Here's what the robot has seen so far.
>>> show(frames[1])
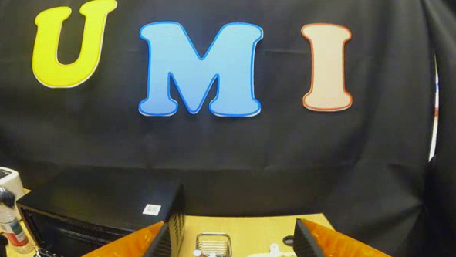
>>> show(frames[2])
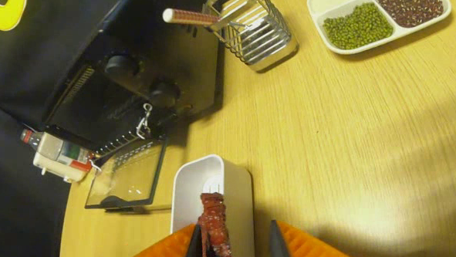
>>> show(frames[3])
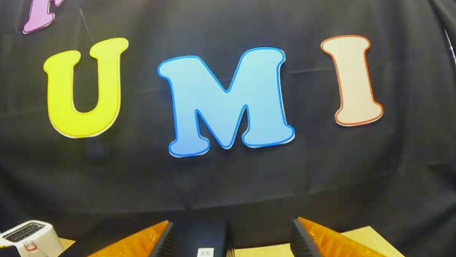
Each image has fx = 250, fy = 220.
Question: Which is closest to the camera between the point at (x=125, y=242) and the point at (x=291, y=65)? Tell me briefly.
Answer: Should be the point at (x=125, y=242).

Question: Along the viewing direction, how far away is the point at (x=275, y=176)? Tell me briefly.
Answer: Close to 65.9 cm.

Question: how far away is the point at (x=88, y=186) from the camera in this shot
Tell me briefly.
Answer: Maybe 65.3 cm.

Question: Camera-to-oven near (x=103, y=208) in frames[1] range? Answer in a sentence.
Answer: It's roughly 41.8 cm from the lens.

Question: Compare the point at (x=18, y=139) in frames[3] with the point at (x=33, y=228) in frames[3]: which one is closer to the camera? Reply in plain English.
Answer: The point at (x=33, y=228) in frames[3], by the look of it.

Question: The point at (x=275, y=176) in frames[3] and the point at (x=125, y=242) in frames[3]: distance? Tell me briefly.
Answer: Around 58.2 cm, point to point.

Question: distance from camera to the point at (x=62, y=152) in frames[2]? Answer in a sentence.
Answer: It's 58.7 cm away.

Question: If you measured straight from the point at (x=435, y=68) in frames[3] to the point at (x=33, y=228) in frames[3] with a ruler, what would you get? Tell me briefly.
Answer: ~141.9 cm

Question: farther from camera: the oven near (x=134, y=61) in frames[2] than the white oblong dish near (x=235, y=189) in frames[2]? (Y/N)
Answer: Y

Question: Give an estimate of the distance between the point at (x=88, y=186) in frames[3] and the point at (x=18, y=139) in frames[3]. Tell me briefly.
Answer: Approximately 33.4 cm.

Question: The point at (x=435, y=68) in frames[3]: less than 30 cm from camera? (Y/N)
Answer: N

